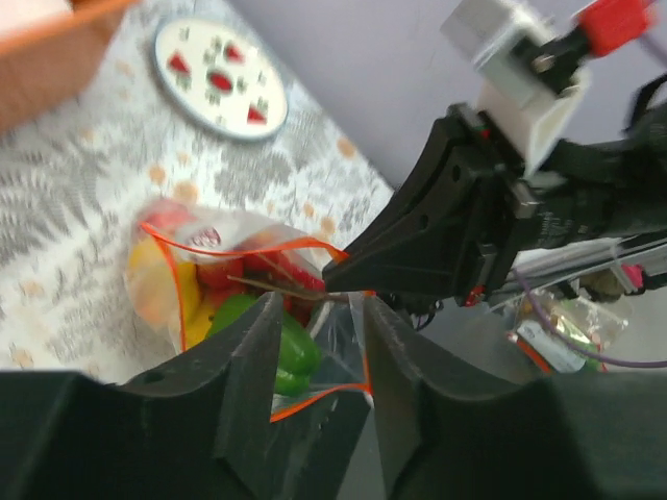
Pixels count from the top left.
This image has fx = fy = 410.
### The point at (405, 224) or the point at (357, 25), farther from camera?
point at (357, 25)

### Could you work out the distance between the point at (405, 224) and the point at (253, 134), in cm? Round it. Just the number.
41

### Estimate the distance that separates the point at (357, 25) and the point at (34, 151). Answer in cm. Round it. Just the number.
49

